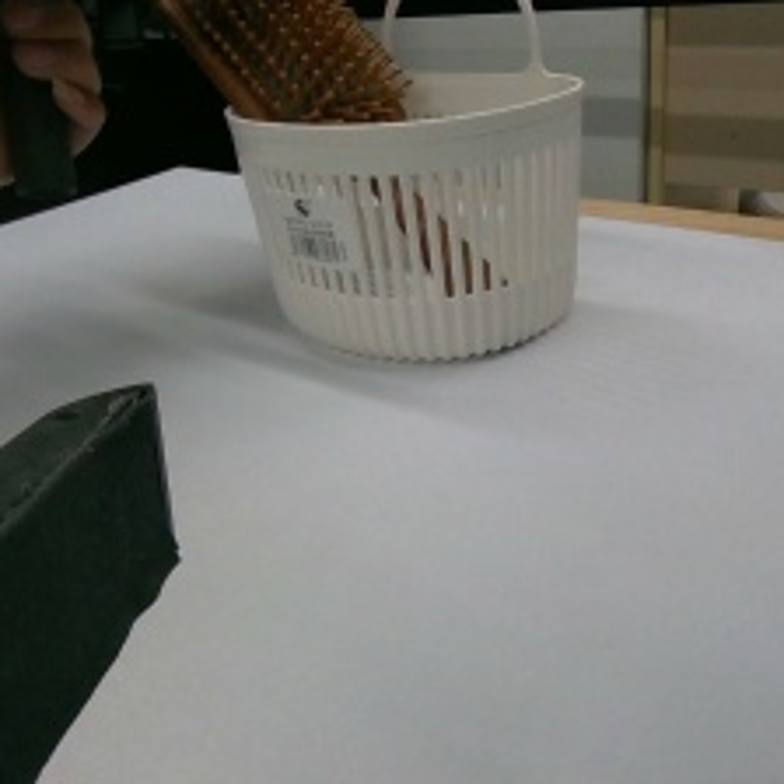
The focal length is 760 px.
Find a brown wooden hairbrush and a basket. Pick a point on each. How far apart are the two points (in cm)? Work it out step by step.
Brown wooden hairbrush: at (281, 47), depth ≈ 33.4 cm
Basket: at (414, 215), depth ≈ 28.8 cm
Gap in the image plane ≈ 10.3 cm
Depth gap = 33.4 − 28.8 = 4.6 cm
Distance = √(gap in the image plane² + depth gap²) = √(10.3² + 4.6²) = 11.3 cm
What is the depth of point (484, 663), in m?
0.186
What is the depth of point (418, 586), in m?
0.211
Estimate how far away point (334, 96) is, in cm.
33.3
